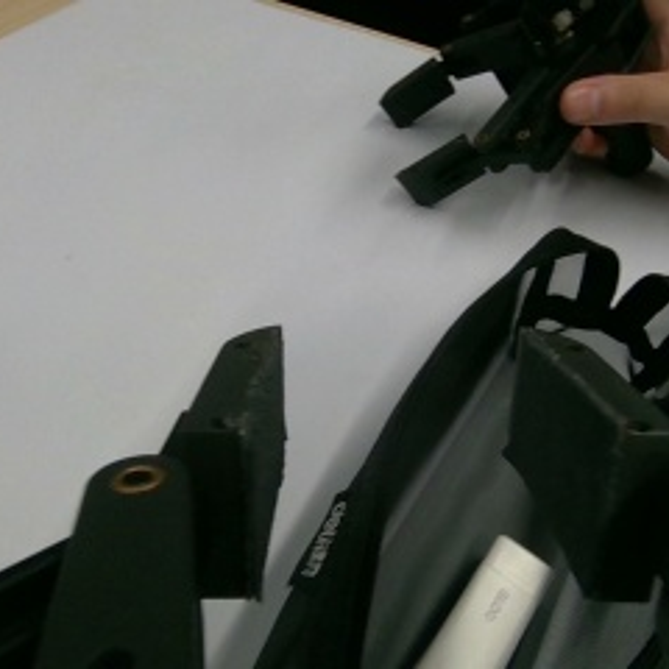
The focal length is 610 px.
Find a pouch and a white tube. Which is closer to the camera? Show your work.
Pouch: pixel (455, 461), depth ≈ 22.2 cm
White tube: pixel (489, 609), depth ≈ 18.2 cm
Depths: 18.2 < 22.2
Closer to the camera: white tube
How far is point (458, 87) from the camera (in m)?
0.403
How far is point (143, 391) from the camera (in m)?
0.235
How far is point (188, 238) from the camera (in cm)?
29.2
